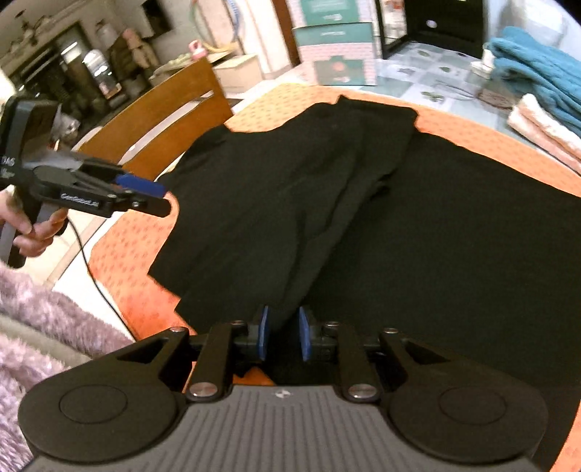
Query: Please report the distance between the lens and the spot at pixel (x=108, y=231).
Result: 43.8 cm
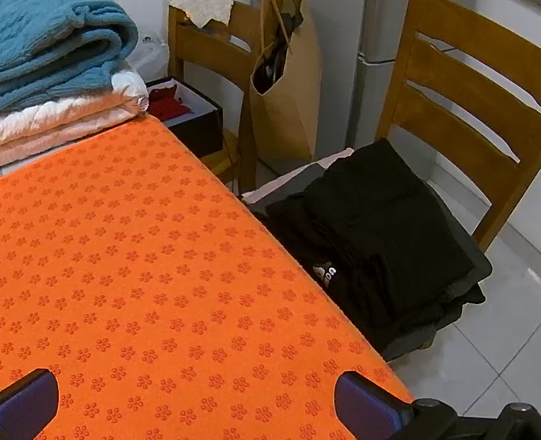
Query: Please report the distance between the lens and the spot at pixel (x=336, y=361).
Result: 31.7 cm
